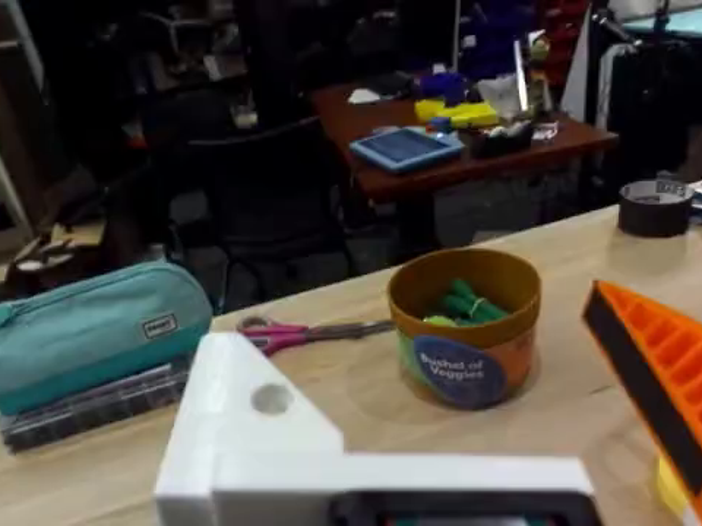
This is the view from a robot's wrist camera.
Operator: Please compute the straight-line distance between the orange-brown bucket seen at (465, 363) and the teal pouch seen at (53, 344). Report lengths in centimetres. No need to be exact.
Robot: Approximately 39 cm.
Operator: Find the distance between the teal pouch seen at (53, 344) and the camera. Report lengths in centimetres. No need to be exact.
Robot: Approximately 52 cm.
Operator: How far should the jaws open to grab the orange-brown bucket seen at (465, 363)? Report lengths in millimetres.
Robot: Approximately 115 mm.
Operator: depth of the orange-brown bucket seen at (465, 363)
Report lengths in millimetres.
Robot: Approximately 445 mm.
